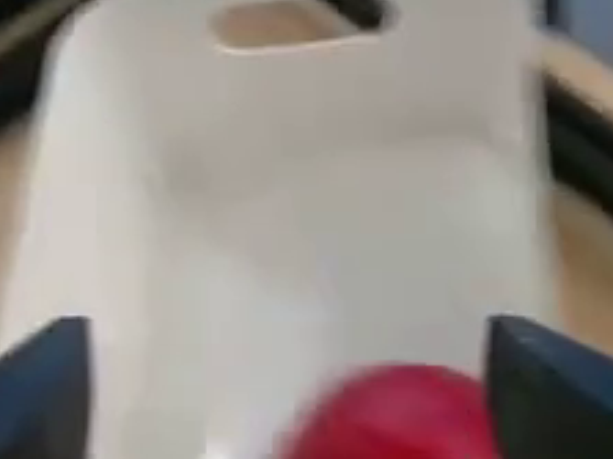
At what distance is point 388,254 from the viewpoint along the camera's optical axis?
291mm

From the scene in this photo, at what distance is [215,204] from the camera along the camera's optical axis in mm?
313

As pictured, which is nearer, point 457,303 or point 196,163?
point 457,303

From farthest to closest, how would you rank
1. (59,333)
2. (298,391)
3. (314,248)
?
(314,248)
(298,391)
(59,333)

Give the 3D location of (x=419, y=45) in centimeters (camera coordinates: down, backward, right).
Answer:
(-5.8, -28.1, 3.4)

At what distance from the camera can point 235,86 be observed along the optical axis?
29.7 cm

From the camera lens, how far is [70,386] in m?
0.086

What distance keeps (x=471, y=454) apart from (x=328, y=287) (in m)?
0.106

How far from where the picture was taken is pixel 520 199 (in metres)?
0.279

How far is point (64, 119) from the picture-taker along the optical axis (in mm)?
255

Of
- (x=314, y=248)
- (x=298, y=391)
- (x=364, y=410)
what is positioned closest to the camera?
(x=364, y=410)

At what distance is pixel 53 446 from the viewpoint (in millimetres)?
82

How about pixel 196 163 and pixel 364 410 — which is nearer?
pixel 364 410

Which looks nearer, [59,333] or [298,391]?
[59,333]

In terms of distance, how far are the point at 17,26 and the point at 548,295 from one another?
0.246m

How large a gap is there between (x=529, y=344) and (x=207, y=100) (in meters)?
0.218

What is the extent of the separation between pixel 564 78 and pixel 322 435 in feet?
0.522

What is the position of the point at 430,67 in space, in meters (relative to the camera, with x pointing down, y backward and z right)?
(-0.052, -0.287, 0.039)

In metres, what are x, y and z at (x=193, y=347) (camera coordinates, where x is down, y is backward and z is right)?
(0.038, -0.286, -0.037)

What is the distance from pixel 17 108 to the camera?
356 mm

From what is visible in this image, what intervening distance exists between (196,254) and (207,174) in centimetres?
3.0

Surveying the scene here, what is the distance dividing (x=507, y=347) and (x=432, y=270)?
7.18 inches

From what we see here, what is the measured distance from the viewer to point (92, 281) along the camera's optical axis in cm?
25.8
